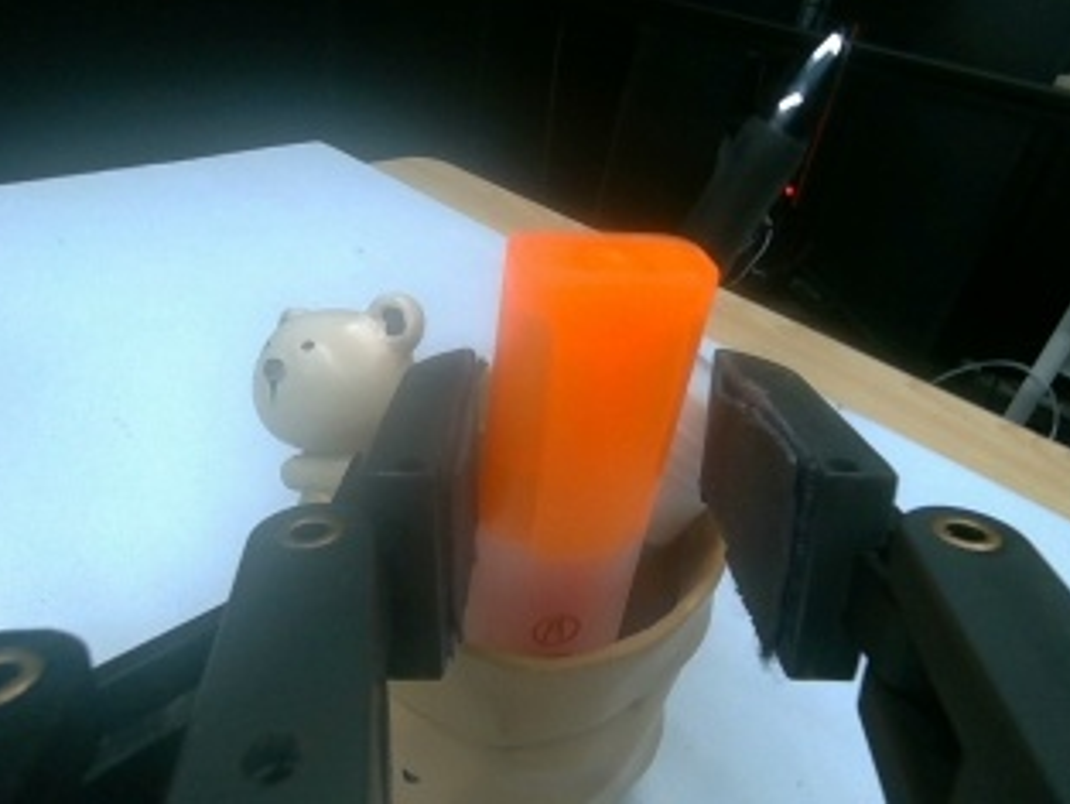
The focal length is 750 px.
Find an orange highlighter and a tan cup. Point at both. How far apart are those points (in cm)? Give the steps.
Orange highlighter: at (603, 292), depth ≈ 7.3 cm
Tan cup: at (535, 730), depth ≈ 10.8 cm
Difference across the image ≈ 5.9 cm
Depth difference = 10.8 − 7.3 = 3.5 cm
Distance = √(difference across the image² + depth difference²) = √(5.9² + 3.5²) = 6.9 cm
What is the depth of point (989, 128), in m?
1.32
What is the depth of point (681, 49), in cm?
128.8
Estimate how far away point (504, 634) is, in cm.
11.0
